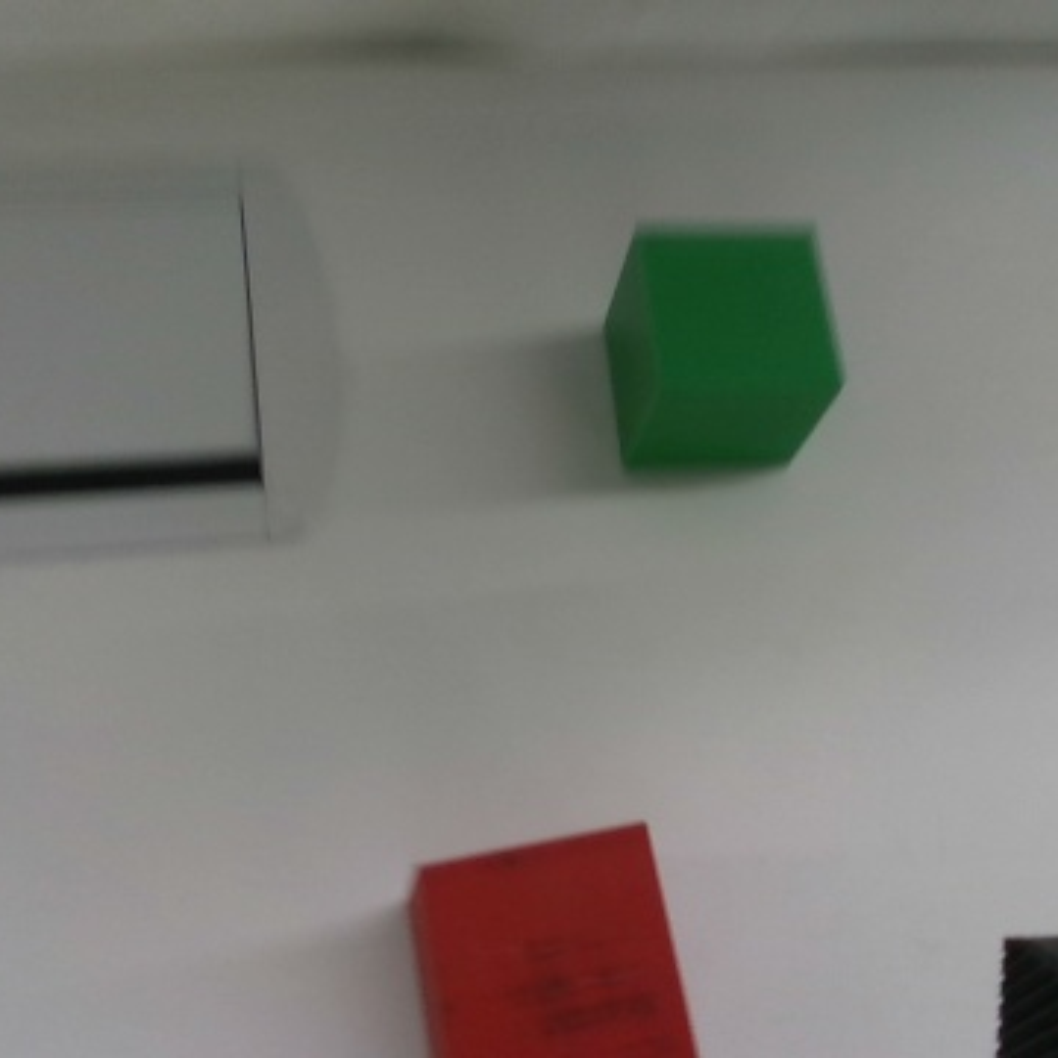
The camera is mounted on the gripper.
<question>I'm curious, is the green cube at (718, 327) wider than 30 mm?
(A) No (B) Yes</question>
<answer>B</answer>
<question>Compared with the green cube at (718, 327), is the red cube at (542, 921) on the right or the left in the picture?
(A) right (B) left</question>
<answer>B</answer>
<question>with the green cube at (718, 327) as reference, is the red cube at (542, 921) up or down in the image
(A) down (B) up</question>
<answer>A</answer>
